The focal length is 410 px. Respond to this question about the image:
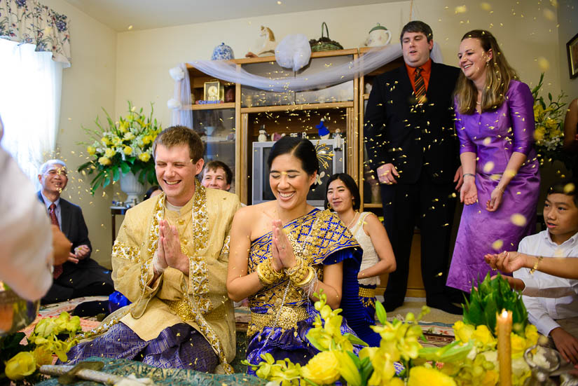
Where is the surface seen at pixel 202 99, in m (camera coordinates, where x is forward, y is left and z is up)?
(5.21, 1.11, 1.20)

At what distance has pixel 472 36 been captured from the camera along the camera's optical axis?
2.54m

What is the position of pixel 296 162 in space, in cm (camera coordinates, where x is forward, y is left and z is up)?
(163, -3, 12)

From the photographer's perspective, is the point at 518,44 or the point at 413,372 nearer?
the point at 413,372

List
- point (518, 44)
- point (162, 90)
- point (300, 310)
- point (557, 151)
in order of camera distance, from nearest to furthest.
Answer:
point (300, 310)
point (557, 151)
point (518, 44)
point (162, 90)

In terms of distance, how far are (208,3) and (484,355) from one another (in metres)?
4.97

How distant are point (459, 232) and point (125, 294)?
2117 millimetres

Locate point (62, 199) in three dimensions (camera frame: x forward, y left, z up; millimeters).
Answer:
(3830, 2129, -59)

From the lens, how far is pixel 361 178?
14.1 feet

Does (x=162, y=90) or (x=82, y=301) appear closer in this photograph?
(x=82, y=301)

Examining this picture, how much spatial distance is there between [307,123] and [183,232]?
333 centimetres

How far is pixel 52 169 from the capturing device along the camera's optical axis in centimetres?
367

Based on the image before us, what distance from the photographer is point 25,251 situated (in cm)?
47

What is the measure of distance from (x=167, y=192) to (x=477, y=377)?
1.52m

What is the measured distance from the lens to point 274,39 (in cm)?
477

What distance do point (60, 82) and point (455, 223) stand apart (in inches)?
180

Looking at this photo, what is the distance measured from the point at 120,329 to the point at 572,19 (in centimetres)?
442

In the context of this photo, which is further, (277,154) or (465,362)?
(277,154)

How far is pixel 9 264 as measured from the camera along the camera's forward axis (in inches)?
18.3

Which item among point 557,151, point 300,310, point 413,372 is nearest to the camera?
point 413,372

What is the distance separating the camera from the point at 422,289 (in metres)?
3.83

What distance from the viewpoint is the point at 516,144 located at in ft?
8.11

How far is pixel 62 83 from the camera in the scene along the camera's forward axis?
4660mm
